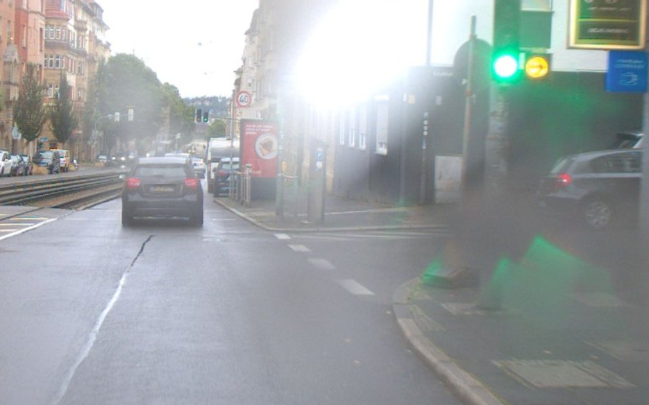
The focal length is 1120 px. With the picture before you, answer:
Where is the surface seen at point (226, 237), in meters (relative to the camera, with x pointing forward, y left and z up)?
(20.40, 1.79, -0.61)

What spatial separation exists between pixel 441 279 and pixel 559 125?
15.1 meters

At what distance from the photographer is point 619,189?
20.7m

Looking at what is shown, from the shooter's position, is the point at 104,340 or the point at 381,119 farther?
the point at 381,119

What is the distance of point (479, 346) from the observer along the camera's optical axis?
9.16 m

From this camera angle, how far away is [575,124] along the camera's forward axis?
27359mm

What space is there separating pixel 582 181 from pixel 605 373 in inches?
513

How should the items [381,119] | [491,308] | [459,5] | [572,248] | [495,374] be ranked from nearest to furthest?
[495,374]
[491,308]
[572,248]
[459,5]
[381,119]

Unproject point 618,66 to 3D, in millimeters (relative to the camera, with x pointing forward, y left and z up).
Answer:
(11793, -3004, 1333)

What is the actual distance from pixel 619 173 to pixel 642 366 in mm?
12718

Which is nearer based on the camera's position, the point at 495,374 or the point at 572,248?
the point at 495,374

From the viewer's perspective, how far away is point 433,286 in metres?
12.9

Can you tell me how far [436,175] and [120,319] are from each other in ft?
56.0

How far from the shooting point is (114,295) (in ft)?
40.5

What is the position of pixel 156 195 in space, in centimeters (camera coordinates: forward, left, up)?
(2315, 350, 13)

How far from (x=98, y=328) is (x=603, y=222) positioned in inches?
501

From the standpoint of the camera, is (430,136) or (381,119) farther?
(381,119)

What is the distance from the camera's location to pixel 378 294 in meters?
12.9

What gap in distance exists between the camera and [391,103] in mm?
30087

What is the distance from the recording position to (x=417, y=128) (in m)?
27.0

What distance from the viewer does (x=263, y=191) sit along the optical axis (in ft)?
121

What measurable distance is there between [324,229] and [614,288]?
9610 mm

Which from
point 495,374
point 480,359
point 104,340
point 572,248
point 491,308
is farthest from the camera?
point 572,248
